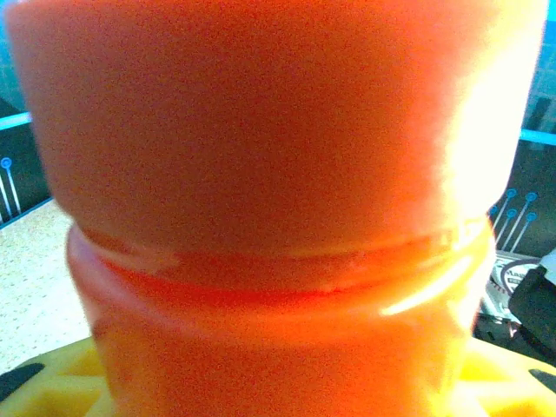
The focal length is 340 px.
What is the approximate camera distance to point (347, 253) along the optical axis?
2.01 inches

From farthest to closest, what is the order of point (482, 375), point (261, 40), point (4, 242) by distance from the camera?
1. point (4, 242)
2. point (482, 375)
3. point (261, 40)

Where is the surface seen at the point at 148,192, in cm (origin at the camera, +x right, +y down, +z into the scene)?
(-1.8, -0.2, 4.7)

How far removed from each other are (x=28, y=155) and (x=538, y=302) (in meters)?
0.774

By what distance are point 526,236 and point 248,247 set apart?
0.782m

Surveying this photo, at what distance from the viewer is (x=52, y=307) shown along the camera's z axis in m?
0.414

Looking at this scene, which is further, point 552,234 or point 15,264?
point 552,234

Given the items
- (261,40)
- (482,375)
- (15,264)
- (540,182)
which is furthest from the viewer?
(540,182)

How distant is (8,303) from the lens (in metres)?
0.409

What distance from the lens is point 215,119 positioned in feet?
0.140

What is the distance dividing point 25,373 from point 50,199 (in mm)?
691

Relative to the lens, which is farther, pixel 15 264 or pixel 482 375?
pixel 15 264

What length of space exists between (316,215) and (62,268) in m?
0.534

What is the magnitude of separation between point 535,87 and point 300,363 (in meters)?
0.688

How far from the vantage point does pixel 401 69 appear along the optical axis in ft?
0.142

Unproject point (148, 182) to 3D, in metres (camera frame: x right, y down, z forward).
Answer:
(-0.018, -0.003, 0.047)

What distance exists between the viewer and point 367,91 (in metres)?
0.043

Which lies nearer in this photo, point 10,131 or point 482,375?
point 482,375

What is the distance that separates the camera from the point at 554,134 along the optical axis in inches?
22.58

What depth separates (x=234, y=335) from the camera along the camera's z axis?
48 mm

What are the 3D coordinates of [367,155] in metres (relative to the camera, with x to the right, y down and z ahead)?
(0.012, -0.007, 0.046)

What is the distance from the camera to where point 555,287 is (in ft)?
1.104

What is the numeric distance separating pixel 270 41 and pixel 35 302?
1.644 ft
